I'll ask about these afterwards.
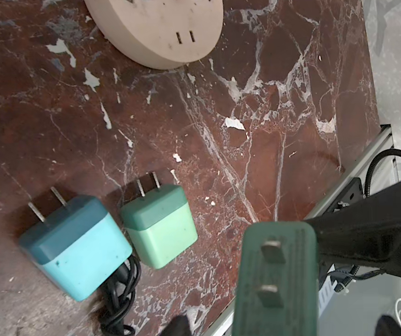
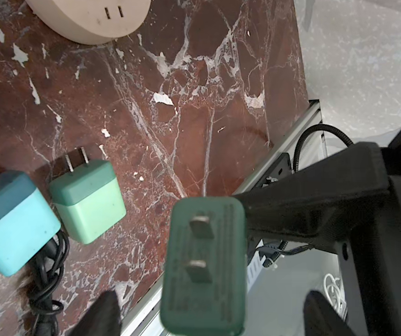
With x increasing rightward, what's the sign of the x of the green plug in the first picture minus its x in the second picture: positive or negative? positive
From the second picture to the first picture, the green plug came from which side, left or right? left
